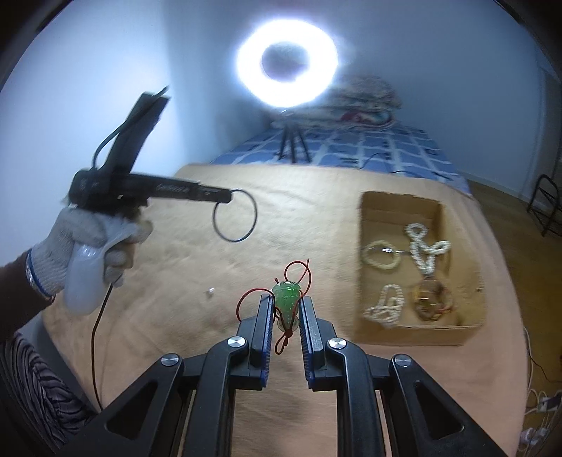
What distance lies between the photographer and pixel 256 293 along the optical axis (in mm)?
303

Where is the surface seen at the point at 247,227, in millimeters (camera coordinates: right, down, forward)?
(-68, -34, 423)

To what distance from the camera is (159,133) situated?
1.904 feet

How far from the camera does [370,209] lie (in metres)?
0.38

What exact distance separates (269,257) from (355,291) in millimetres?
149

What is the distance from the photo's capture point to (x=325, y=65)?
1.460 ft

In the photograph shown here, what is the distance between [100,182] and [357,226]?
0.39m

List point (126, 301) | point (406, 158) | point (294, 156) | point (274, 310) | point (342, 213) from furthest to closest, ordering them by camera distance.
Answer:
point (406, 158), point (294, 156), point (342, 213), point (126, 301), point (274, 310)

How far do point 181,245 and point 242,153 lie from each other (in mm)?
590

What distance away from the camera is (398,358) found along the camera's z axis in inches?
2.46

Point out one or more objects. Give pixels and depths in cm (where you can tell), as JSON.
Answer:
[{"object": "bangle", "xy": [234, 215]}, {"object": "green pendant", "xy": [286, 300], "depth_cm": 12.7}, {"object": "open cardboard box", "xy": [365, 316]}]

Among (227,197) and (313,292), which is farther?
(313,292)

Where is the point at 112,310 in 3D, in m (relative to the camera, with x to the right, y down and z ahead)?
(-0.314, 0.121, 0.296)

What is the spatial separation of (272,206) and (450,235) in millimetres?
362

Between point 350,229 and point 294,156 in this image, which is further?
point 294,156

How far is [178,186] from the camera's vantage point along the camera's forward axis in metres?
0.15

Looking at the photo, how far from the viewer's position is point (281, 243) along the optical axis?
1.239ft

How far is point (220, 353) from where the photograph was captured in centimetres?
6.9
